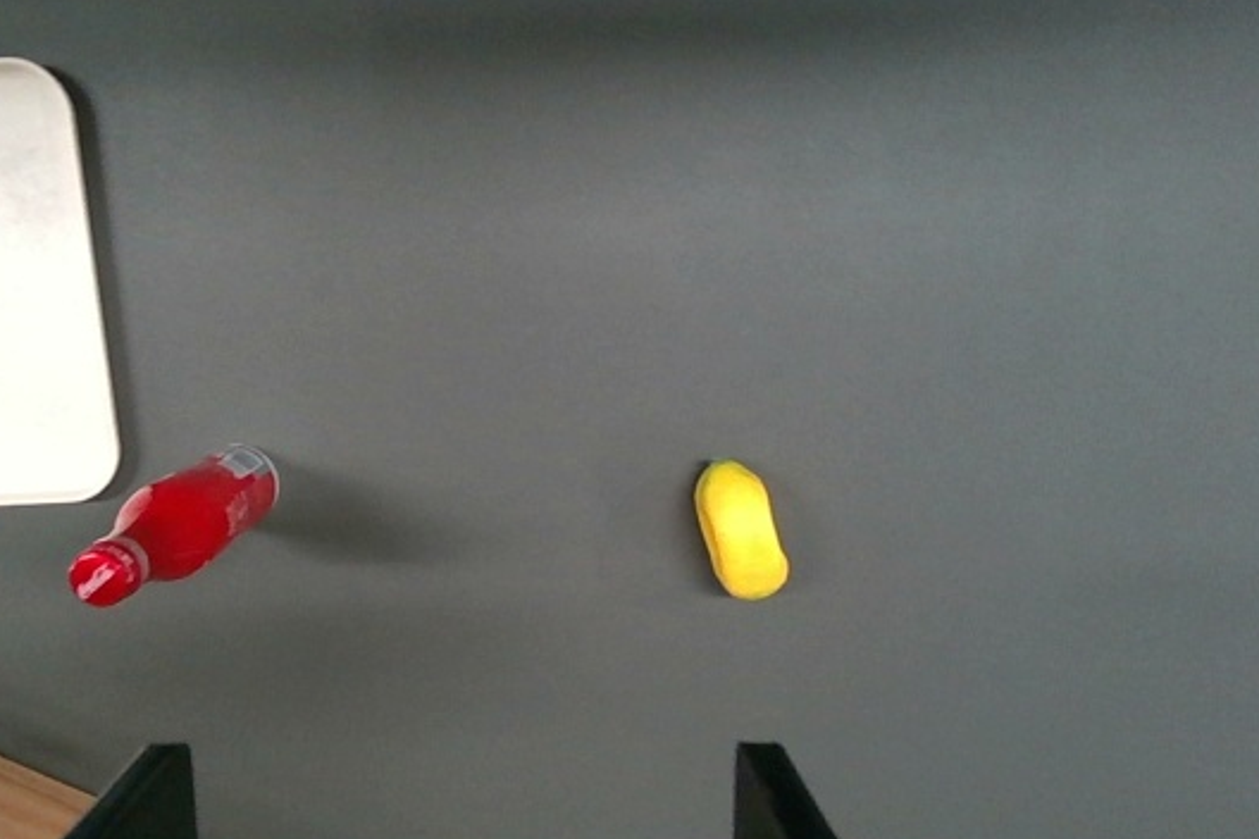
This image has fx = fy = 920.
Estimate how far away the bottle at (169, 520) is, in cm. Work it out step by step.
Actual size ~ 5.1 cm
Edge pixels: (151, 483), (195, 571)
Size in the image = sqrt((195 - 151)**2 + (571 - 483)**2) = 98 px
Distance = focal length * actual size / size in the image = 920 * 5.1 / 98 = 47.9 cm
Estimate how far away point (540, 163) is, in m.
0.548
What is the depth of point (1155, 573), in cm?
58.6
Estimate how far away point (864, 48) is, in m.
0.534
